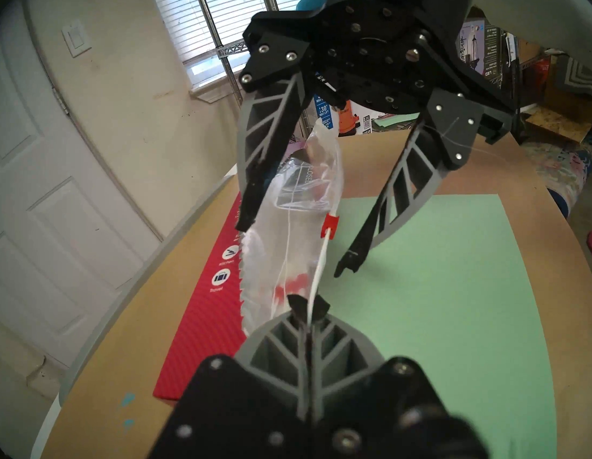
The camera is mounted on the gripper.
[INFO] the spot at pixel (186,170) z-depth (cm): 104.3
[INFO] measured distance the spot at pixel (514,144) to the red box at (205,311) (cm): 44.3
